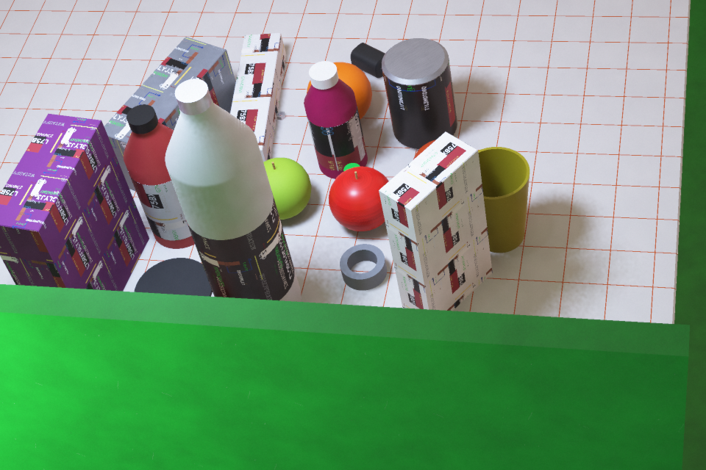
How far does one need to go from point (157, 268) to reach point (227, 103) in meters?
0.238

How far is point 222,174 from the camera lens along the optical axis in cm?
127.1

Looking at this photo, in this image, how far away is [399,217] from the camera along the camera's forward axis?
1.303 m

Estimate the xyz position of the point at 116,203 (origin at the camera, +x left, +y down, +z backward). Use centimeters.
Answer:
(24.9, -3.4, -147.1)

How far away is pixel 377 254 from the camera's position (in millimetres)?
1470

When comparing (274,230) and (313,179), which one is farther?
(313,179)

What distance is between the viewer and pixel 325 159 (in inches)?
61.20

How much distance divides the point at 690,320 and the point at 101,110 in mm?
1131

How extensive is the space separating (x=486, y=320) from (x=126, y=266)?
0.829 m

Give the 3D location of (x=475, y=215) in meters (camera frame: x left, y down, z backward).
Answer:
(-0.120, -0.019, -1.370)

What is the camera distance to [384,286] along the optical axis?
57.69 inches

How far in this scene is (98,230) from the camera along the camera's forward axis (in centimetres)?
144.1

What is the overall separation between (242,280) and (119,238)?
182 millimetres

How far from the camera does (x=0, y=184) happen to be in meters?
1.650

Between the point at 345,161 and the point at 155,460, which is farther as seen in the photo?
the point at 345,161

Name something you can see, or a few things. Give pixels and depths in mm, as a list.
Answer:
- can (419, 91): 1508 mm
- cup (510, 207): 1406 mm

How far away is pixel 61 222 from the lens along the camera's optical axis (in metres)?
1.367

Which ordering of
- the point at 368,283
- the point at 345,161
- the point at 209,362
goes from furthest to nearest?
the point at 345,161 → the point at 368,283 → the point at 209,362
